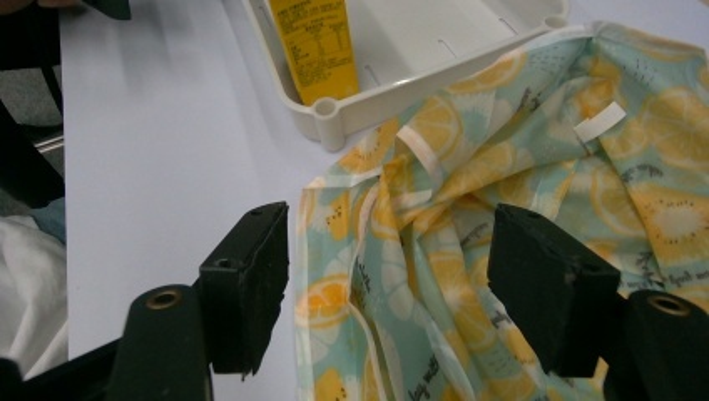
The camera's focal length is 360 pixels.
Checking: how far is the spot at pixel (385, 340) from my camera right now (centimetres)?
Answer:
14.8cm.
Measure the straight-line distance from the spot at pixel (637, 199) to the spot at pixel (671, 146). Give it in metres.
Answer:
roughly 0.045m
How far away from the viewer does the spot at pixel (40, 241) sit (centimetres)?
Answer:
I'd estimate 32.4cm.
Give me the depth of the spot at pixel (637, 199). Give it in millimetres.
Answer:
Around 182mm.
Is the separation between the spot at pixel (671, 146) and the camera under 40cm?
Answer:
Yes
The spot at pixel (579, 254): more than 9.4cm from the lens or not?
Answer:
No
